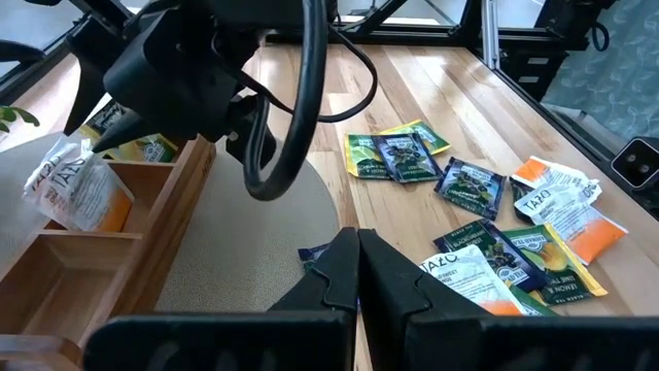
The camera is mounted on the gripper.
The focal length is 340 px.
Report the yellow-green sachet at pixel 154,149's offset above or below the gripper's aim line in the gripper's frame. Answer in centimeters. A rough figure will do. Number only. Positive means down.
2
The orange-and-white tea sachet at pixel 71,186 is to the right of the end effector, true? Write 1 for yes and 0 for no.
0
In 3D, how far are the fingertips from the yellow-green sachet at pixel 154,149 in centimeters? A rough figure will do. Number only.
29
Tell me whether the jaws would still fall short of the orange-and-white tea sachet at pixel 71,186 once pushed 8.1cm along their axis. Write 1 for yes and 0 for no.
1
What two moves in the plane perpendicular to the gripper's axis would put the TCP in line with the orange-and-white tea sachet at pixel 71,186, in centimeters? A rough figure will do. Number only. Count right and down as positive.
[-19, 2]
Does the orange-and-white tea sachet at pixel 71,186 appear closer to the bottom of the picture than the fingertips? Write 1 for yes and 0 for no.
0
